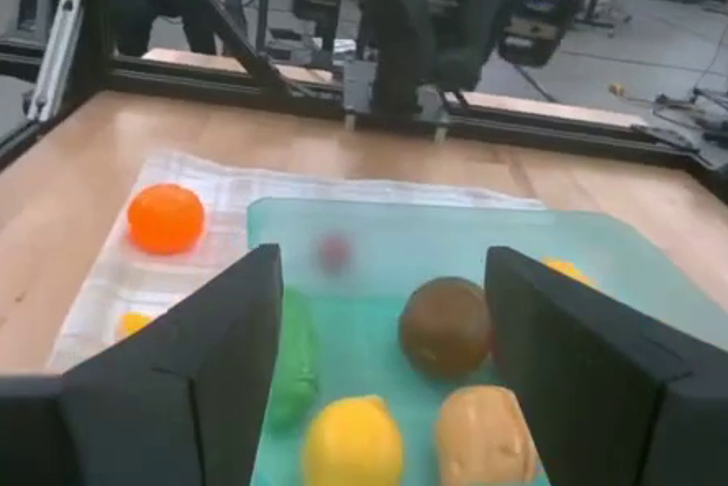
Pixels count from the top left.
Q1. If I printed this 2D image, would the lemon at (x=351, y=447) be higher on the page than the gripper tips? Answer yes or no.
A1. No.

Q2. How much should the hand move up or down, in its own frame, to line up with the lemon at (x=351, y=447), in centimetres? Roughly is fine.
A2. down 12

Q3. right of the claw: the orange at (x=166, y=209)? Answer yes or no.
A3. No.

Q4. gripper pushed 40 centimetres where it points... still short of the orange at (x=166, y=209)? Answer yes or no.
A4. No.

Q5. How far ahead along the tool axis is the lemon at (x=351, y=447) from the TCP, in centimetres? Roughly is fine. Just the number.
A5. 7

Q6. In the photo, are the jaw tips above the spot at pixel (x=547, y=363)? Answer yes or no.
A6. Yes.

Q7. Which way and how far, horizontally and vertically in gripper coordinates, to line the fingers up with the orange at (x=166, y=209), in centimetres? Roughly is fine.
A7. left 12 and down 8

